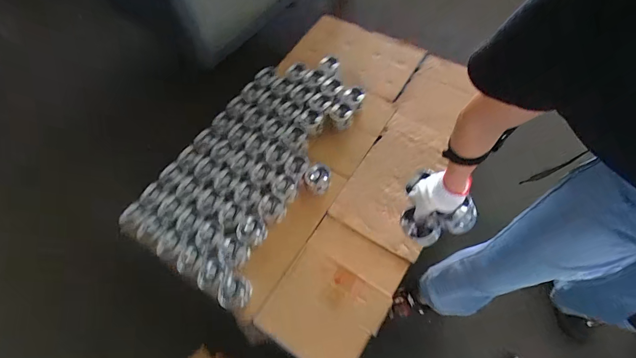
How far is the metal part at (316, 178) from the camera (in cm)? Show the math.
Opposite edges: (316, 163), (316, 194)
Actual size ≈ 10.1 cm
Apparent size = 194 - 163 = 31 px
Focal length ≈ 340 px
Distance from the camera = focal length · actual size / apparent size = 340 · 10.1 / 31 = 110.8 cm
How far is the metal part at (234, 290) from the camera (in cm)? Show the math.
Opposite edges: (234, 275), (234, 310)
Actual size ≈ 9.9 cm
Apparent size = 310 - 275 = 35 px
Distance from the camera = focal length · actual size / apparent size = 340 · 9.9 / 35 = 96.2 cm
